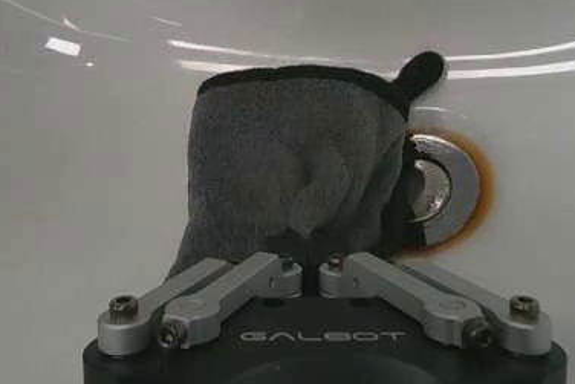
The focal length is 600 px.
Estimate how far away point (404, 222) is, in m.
0.247
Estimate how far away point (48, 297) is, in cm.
28.1
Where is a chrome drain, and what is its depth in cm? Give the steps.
Position in the image: (448, 195)
Edges: (416, 189), (478, 188)
Size in pixels = √((478 − 416)² + (189 − 188)²) = 62 px
Real size ≈ 2.6 cm
Depth = focal length × real size ÷ size in pixels = 600 × 2.6 ÷ 62 = 25.2 cm
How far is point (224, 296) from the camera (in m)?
0.130
